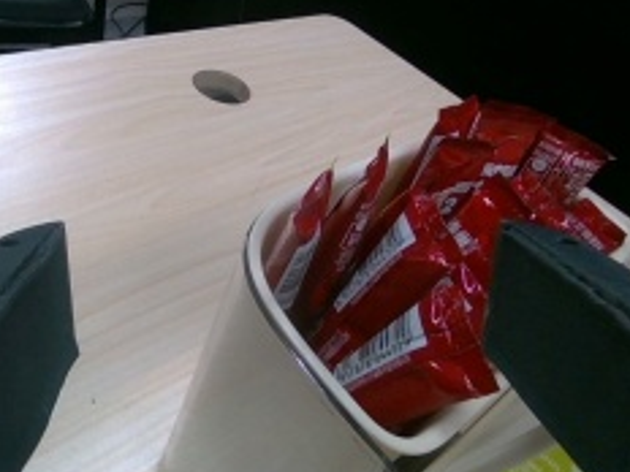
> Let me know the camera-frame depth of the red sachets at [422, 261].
159 mm
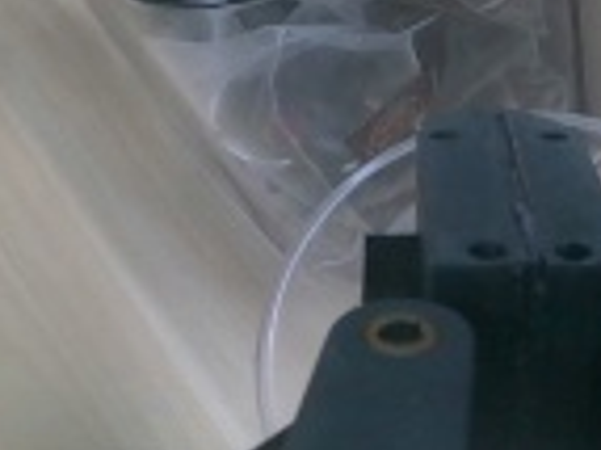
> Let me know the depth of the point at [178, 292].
259 mm
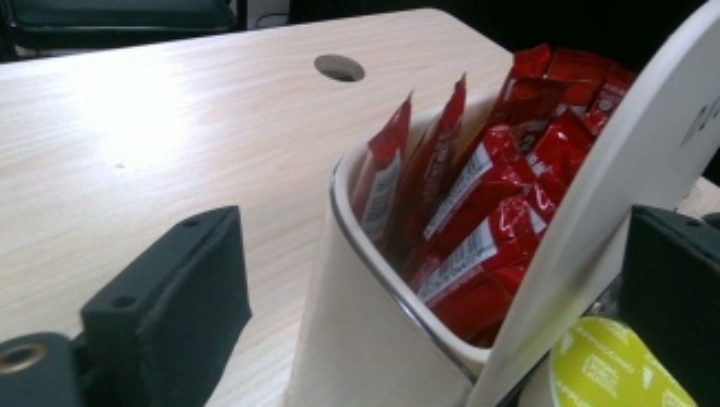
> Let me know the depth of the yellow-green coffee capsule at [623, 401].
127 mm
